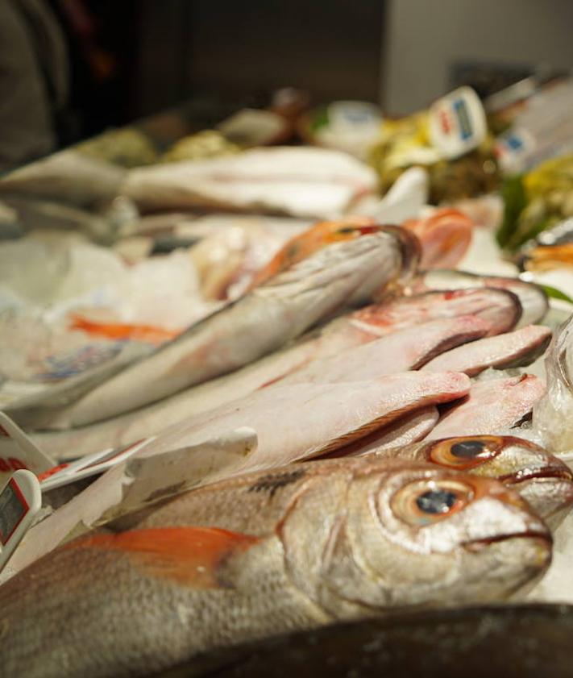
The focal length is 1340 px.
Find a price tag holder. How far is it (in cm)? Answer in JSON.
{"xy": [88, 465], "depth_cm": 73.0}
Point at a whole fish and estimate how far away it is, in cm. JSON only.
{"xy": [284, 362], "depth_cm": 80.3}
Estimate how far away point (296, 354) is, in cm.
80.4
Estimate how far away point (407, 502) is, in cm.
57.3
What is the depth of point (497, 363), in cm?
72.6
